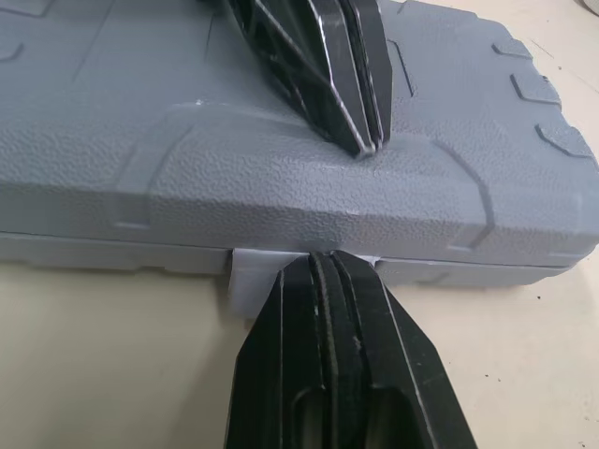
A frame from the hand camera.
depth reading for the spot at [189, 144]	3.2 inches.
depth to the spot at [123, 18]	4.0 inches.
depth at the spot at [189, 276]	4.2 inches.
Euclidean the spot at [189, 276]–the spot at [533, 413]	4.4 inches.
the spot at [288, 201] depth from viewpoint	3.2 inches.
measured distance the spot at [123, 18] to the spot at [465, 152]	4.0 inches.
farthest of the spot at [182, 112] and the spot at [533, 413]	The spot at [533, 413].
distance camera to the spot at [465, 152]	3.9 inches.
